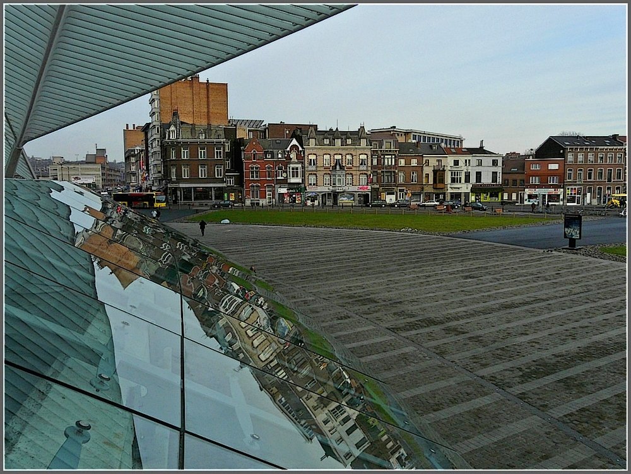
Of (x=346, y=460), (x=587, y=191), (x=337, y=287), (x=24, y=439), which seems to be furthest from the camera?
(x=587, y=191)

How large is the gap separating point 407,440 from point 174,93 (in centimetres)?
7602

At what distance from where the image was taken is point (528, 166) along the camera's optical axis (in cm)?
7350

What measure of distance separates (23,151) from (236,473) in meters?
19.0

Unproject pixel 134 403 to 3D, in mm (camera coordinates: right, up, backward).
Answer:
(-1287, -1189, -3895)

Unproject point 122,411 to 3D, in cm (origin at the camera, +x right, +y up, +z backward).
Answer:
(-135, -122, -381)

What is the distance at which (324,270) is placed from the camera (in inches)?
818

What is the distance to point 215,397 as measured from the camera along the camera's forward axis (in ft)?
14.5

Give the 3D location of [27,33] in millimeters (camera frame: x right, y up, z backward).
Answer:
(-4642, 3279, -8812)

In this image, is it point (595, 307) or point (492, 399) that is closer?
point (492, 399)

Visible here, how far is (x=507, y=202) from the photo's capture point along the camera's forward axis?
75.8 m

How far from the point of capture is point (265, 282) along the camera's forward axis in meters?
17.0

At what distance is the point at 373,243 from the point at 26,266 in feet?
79.1

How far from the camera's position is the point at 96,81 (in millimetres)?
13125

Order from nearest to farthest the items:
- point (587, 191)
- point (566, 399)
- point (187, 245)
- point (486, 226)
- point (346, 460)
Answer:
point (346, 460) → point (566, 399) → point (187, 245) → point (486, 226) → point (587, 191)

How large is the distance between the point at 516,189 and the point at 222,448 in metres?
79.5

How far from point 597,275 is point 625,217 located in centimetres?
3236

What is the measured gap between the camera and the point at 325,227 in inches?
1483

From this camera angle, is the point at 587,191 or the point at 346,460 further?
the point at 587,191

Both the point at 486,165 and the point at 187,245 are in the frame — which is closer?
the point at 187,245

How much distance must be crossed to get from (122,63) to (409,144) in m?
66.8

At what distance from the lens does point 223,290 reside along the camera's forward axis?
882 cm

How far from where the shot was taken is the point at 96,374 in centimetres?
410
